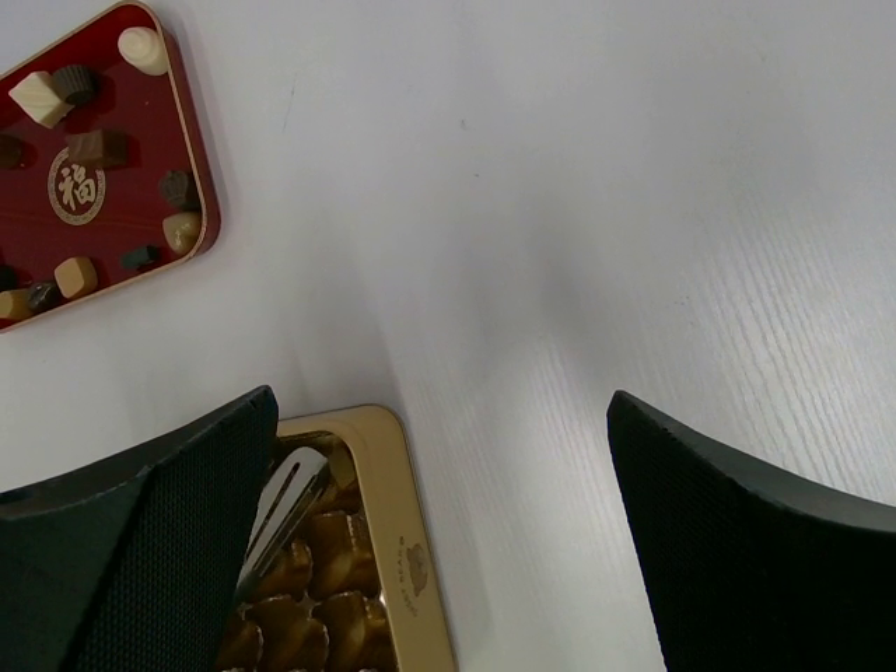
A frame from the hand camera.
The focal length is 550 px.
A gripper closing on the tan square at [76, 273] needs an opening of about 3 cm.
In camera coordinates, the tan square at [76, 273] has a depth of 37 cm.
